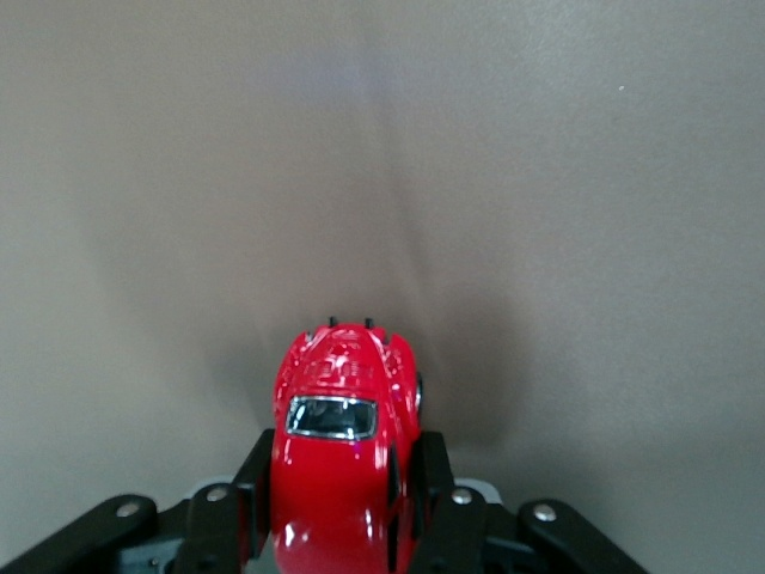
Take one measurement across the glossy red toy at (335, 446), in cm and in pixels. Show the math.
Actual size ~ 3.8 cm
Edges: (274, 444), (410, 450)
Size in the image = sqrt((410 - 274)**2 + (450 - 444)**2) = 136 px
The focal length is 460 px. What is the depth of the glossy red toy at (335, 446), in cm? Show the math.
Depth = focal length * actual size / size in the image = 460 * 3.8 / 136 = 12.9 cm
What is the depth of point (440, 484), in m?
0.122
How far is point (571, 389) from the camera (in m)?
0.141
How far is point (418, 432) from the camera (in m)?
0.141
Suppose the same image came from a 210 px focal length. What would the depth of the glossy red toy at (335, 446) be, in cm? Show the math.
Depth = focal length * actual size / size in the image = 210 * 3.8 / 136 = 5.9 cm
